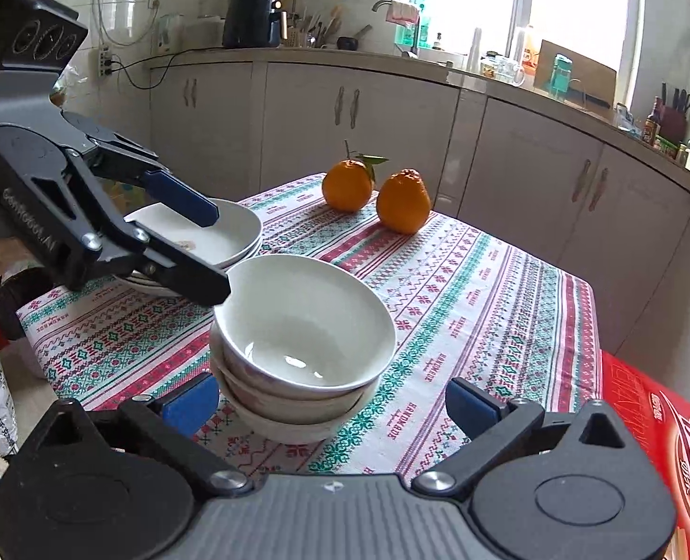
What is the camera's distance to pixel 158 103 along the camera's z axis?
1.52m

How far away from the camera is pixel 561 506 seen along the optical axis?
4.1 centimetres

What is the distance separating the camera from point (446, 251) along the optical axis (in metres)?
0.49

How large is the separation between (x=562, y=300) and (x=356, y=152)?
934mm

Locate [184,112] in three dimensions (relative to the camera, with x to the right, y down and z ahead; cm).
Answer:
(-78.1, -83.9, 147.0)

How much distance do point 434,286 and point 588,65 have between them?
53.74 inches

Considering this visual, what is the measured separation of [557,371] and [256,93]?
4.559 ft

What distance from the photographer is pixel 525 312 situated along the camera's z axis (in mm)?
401

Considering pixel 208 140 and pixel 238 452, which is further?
pixel 208 140

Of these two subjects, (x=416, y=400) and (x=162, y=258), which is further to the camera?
(x=416, y=400)

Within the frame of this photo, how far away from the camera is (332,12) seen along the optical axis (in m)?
1.34

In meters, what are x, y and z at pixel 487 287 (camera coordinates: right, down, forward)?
(0.185, 0.009, 0.433)

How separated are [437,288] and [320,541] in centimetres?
39.0

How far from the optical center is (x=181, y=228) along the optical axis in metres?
0.41

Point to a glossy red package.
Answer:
(653, 426)

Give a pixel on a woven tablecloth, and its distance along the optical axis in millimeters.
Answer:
[488,303], 403 millimeters

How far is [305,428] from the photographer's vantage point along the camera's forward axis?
181 mm

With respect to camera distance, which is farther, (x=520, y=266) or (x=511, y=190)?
(x=511, y=190)

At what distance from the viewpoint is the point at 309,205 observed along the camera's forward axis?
0.56 metres
